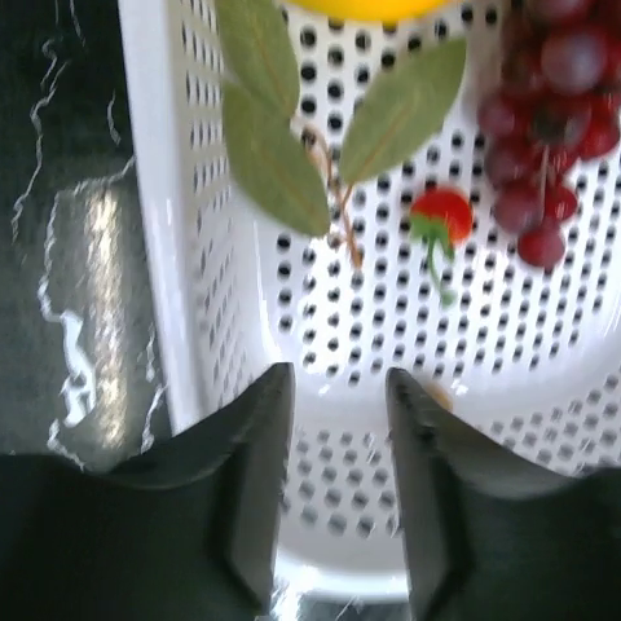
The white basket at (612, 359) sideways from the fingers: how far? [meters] Right: 0.139 m
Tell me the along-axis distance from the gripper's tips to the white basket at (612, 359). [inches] 2.7 in
